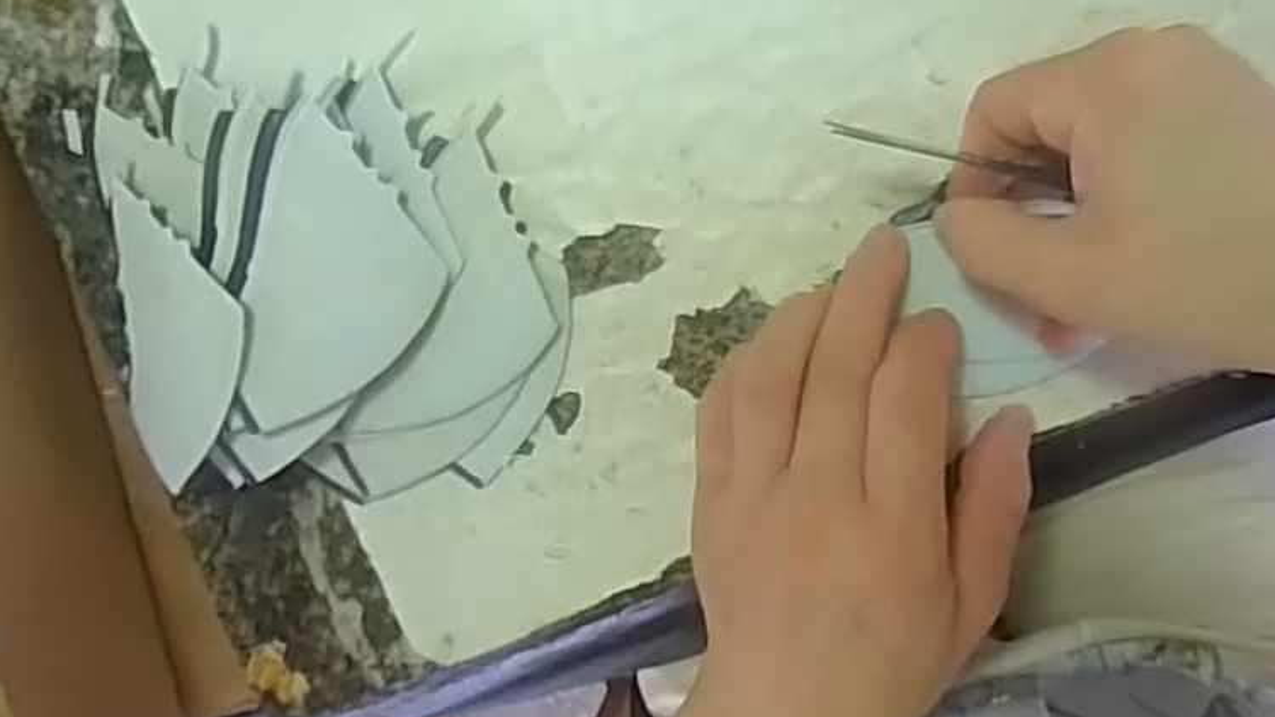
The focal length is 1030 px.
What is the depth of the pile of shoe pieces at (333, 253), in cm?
31.6
